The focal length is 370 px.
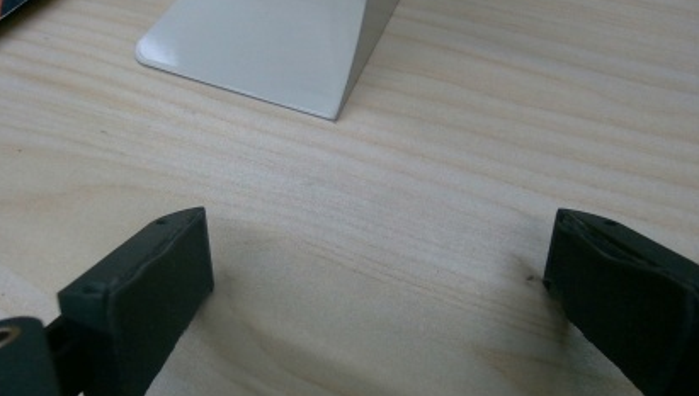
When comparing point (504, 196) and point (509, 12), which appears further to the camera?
point (509, 12)

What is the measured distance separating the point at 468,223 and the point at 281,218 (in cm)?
5.6

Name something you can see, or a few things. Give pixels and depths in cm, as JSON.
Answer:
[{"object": "flat grey plate", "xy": [266, 46], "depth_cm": 13.8}]

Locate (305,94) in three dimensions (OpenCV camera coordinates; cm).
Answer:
(-1.6, -3.6, 12.9)

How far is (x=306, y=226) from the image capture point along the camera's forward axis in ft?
0.357

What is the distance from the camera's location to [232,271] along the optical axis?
0.102m

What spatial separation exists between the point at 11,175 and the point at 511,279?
15.6 cm

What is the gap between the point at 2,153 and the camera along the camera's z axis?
0.118m

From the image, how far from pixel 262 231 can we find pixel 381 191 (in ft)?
0.125

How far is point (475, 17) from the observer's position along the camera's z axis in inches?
6.09

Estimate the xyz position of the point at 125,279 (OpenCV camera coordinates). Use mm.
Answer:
(-34, 12, 55)

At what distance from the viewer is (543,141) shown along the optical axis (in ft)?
0.410

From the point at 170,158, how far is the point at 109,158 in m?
0.020

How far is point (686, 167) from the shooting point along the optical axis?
12.1 cm

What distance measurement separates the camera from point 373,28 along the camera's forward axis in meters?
0.138

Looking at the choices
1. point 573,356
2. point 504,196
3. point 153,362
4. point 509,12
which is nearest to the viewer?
point 153,362

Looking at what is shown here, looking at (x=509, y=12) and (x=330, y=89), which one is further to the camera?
(x=509, y=12)

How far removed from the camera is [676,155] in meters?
0.123
